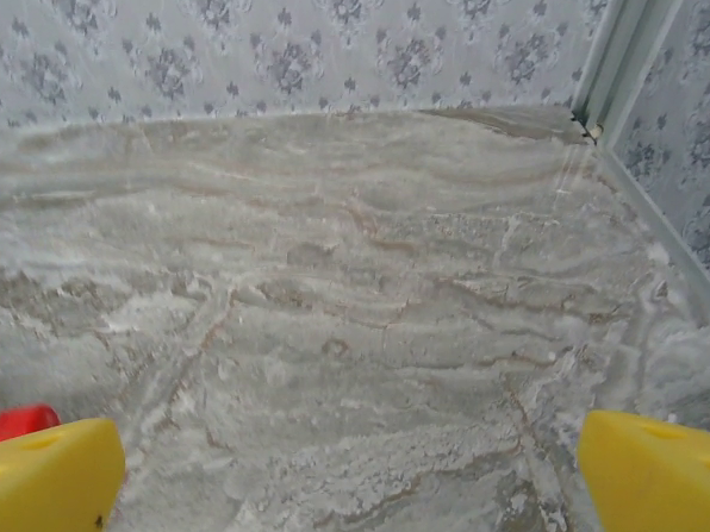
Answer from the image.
Could you tell me how far apart the red bottle cap @ 22,423 and pixel 408,444 really are? Reply in plain English. Answer: Straight line: 17.4 cm.
Depth to pixel 424,459, please. Reply in plain English. Answer: 22.7 cm or so.
How far back from the lens is the red bottle cap @ 22,423? Reply in plain English. Answer: The camera is 19.5 cm from the red bottle cap @ 22,423.
Say how far pixel 7,373 is from pixel 583,337. Reply in plain English. Answer: Around 33.2 cm, point to point.
Distance of pixel 148,75 from the lens? Reply in plain English. Answer: Depth: 43.4 cm.
Pixel 7,373 or pixel 466,245, farther from camera? Reply in plain English. Answer: Pixel 466,245 is deeper.
In the actual world, pixel 379,102 is how far from pixel 424,459? Reply in plain English. Answer: That's roughly 36.1 cm.
Is the gap between the camera and pixel 408,444 smaller than 10 cm? Answer: nope
